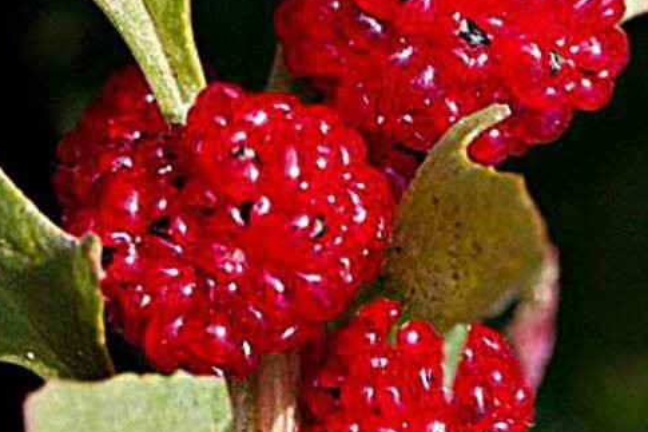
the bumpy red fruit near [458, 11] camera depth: 11 cm.
